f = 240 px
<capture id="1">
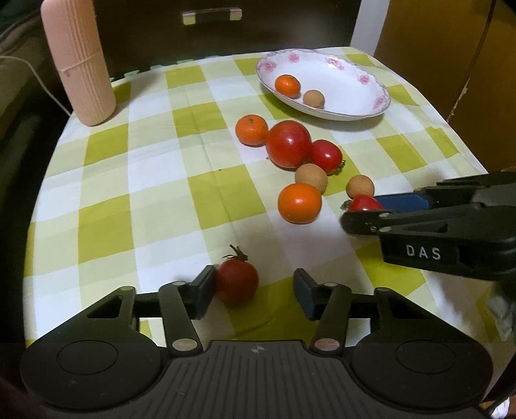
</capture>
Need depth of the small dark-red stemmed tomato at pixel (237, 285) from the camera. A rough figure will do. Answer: 6 in
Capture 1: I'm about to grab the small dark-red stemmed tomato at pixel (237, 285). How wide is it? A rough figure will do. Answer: 1 in
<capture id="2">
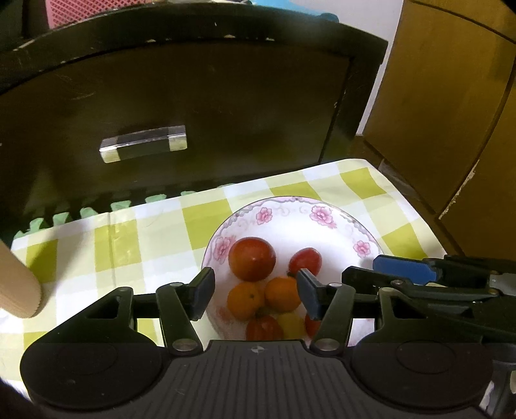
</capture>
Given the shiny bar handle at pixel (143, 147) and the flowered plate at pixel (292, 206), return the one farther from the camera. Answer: The flowered plate
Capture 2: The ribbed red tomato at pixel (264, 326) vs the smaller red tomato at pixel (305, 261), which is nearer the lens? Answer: The ribbed red tomato
